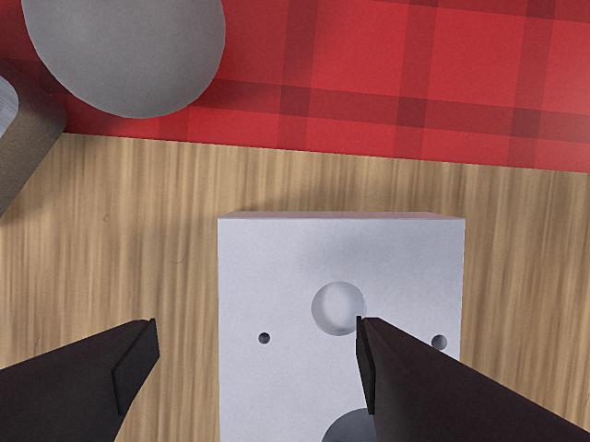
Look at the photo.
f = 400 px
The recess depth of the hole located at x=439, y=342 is 0.7 centimeters.
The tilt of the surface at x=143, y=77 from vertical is 40 deg.
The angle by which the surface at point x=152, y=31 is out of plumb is 53 deg.
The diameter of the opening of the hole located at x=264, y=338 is 0.4 centimeters.
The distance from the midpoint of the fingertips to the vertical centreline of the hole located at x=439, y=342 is 6.8 centimeters.
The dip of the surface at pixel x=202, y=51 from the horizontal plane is 66 deg.
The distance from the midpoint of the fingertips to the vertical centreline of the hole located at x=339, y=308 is 2.8 centimeters.
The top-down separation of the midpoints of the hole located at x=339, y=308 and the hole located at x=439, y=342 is 4.0 centimeters.
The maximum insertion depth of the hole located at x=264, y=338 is 0.7 centimeters.
